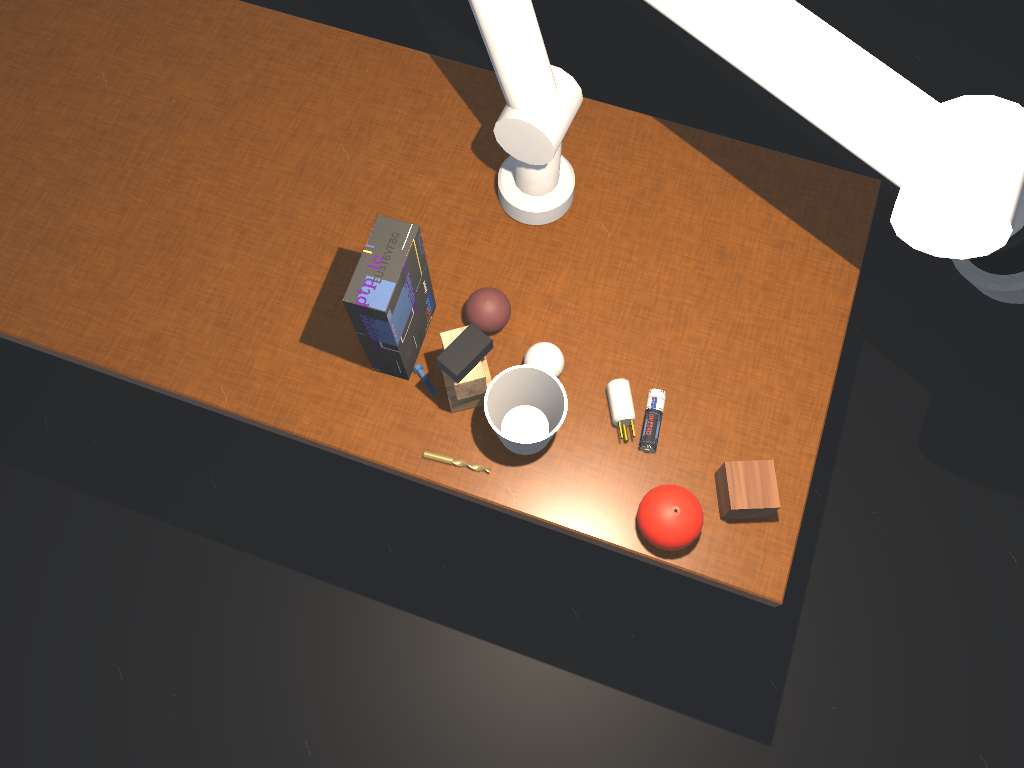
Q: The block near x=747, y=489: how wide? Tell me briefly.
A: Probably around 0.056m.
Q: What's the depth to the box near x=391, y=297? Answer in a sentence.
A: Its depth is about 0.751m.
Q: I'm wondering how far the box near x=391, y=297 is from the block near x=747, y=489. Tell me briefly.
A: ~0.385m
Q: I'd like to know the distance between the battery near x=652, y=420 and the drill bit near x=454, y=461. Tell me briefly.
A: ~0.209m
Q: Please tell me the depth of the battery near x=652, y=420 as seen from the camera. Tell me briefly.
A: About 0.868m.
